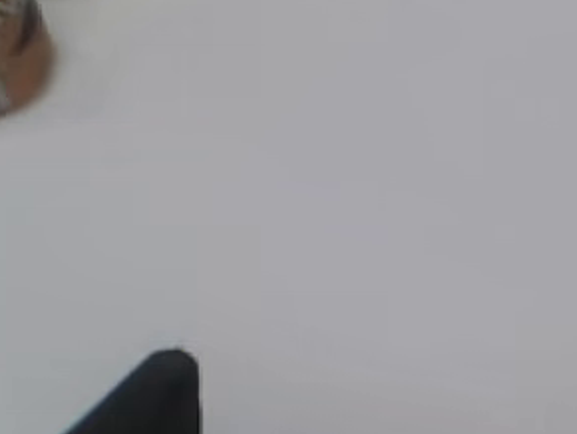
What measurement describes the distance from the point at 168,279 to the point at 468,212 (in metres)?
0.127

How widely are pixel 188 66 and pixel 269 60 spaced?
0.038 metres

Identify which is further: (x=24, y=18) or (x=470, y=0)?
(x=470, y=0)

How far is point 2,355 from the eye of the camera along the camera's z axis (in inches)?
14.94

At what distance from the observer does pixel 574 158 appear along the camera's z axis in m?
0.426

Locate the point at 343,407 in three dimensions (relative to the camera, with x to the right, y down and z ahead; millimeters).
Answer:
(20, 69, 362)

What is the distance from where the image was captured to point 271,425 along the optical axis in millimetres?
359

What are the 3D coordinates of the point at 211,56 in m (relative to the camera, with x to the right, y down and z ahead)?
(-0.036, -0.076, 0.466)

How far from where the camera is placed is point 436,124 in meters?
0.439

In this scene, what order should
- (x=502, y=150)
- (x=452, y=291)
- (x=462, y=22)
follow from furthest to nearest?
(x=462, y=22) → (x=502, y=150) → (x=452, y=291)

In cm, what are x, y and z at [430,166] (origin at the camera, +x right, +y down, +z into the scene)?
(6.2, -2.2, 42.5)

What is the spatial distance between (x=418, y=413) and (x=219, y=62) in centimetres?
19.5

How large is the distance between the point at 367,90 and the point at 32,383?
0.191 m

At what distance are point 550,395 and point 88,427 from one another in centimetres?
28.9

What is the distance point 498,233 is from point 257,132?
0.116 meters

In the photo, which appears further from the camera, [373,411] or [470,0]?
[470,0]

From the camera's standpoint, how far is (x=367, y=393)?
0.365 metres

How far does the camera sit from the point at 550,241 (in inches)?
15.74

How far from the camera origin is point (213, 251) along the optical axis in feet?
1.320

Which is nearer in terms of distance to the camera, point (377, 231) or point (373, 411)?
point (373, 411)

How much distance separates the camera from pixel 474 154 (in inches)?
16.83

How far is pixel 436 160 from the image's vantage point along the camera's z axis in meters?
0.427

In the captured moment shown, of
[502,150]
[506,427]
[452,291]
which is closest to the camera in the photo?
[506,427]
